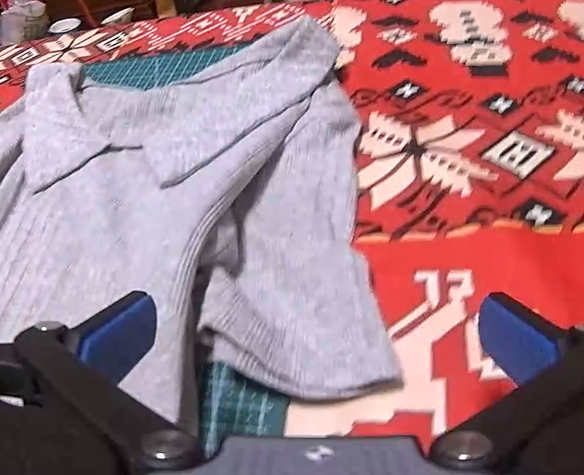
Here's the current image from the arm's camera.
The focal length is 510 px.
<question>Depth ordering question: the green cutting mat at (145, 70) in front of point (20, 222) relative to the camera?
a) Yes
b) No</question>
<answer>b</answer>
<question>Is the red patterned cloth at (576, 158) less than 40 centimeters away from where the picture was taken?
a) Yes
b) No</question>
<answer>a</answer>
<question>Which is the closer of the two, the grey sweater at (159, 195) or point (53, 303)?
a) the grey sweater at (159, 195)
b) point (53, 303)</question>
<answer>b</answer>
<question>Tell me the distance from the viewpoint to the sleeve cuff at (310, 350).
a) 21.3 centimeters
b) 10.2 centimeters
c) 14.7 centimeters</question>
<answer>a</answer>
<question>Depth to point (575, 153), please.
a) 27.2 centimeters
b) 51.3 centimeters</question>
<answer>a</answer>
